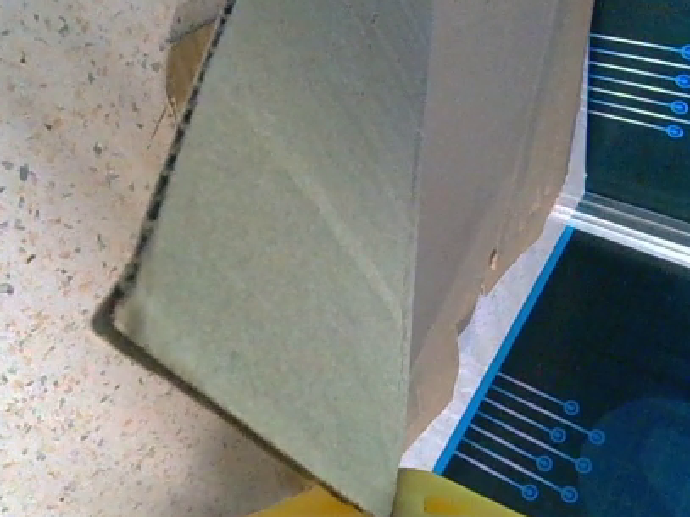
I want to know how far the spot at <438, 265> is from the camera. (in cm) 43.8 cm or so.
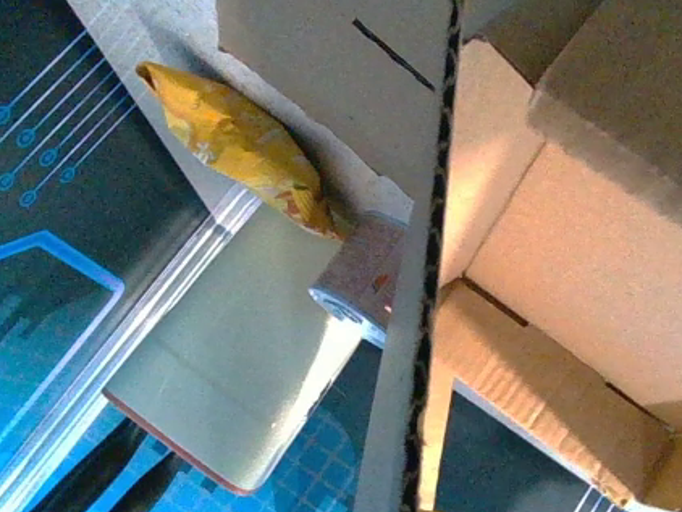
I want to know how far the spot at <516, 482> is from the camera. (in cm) 83.0 cm or so.
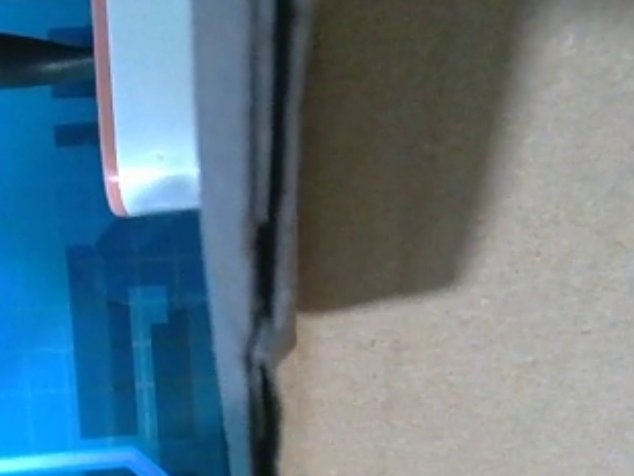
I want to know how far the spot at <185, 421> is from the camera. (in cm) 71.2 cm or so.
